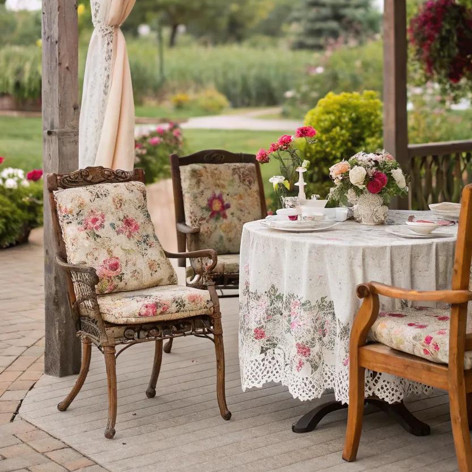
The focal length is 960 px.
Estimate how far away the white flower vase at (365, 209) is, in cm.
415.6
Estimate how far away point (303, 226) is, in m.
3.943
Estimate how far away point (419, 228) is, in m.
3.834
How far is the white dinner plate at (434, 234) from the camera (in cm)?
389.1
